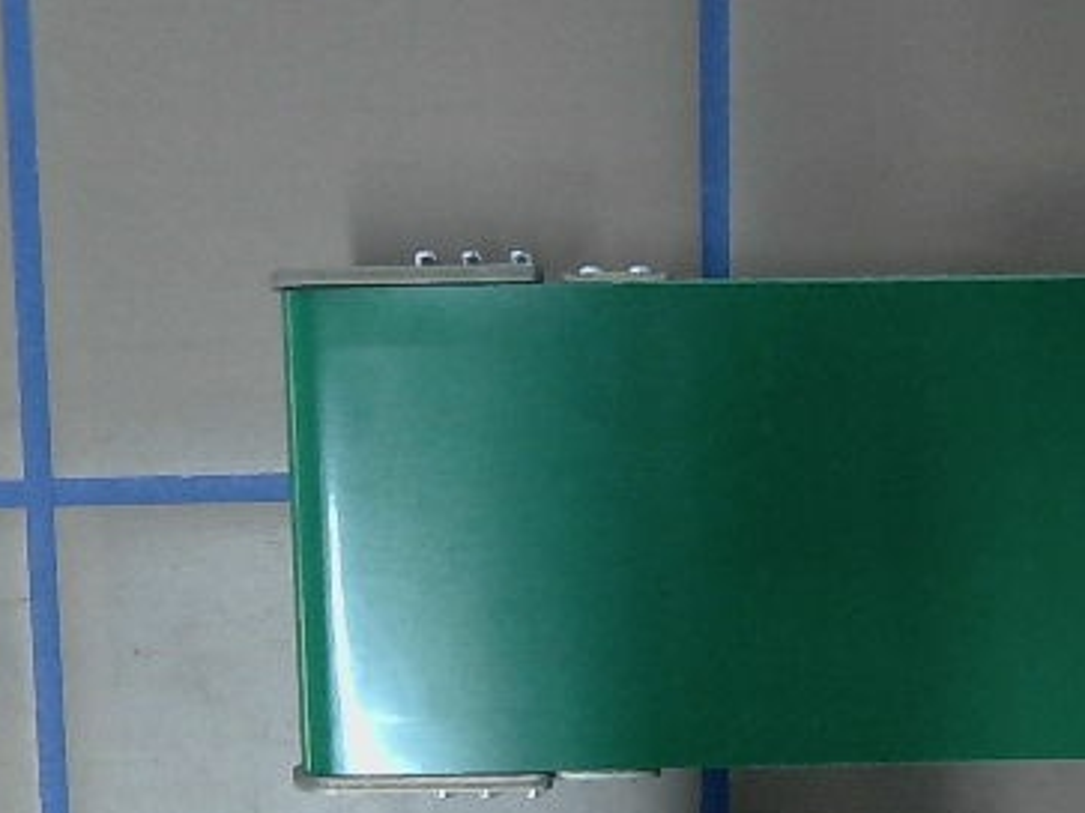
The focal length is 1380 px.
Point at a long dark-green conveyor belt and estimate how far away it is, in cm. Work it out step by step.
Pixel: (940, 521)
Edges: (926, 282), (933, 760)
Apparent size = √((933 - 926)² + (760 - 282)²) = 478 px
Physical size ≈ 14.5 cm
Distance = focal length × physical size / apparent size = 1380 × 14.5 / 478 = 41.9 cm
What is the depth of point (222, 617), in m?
0.49
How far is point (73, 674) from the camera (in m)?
0.50
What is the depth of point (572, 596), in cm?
42.1
